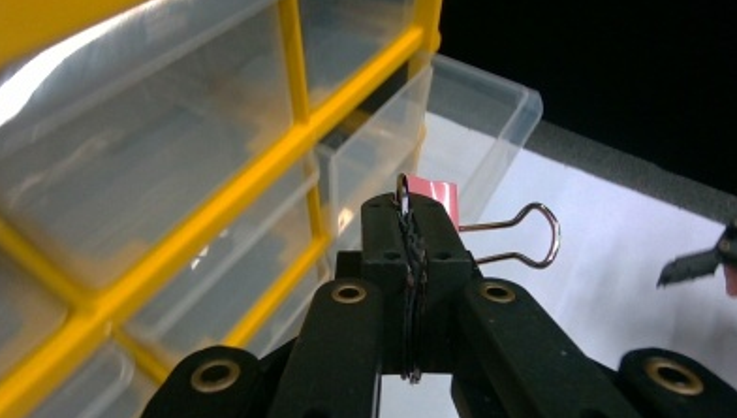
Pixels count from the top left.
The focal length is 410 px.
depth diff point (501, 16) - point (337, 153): 975 millimetres
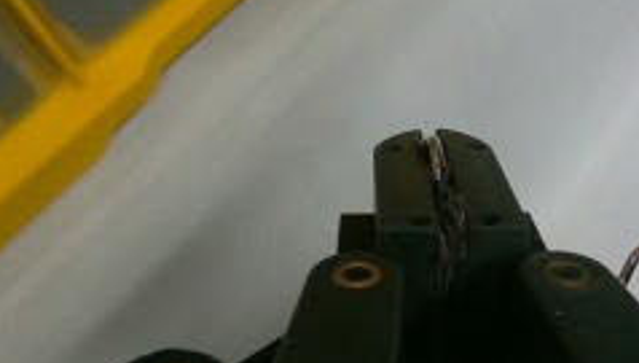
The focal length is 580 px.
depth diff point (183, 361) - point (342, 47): -153 millimetres
